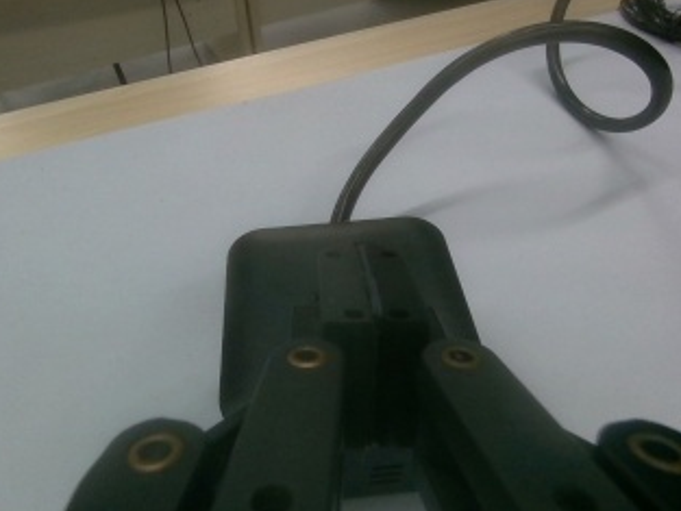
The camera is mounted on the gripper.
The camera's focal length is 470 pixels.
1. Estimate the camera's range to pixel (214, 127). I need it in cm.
26.7 centimeters from the camera.
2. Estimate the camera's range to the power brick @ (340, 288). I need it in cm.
8.8 centimeters from the camera.
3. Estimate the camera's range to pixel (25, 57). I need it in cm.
111.0 centimeters from the camera.
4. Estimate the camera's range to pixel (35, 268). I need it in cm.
20.1 centimeters from the camera.
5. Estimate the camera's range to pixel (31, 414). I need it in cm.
15.9 centimeters from the camera.
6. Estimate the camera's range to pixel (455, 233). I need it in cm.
21.0 centimeters from the camera.
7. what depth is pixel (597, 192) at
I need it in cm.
Close to 22.8 centimeters.
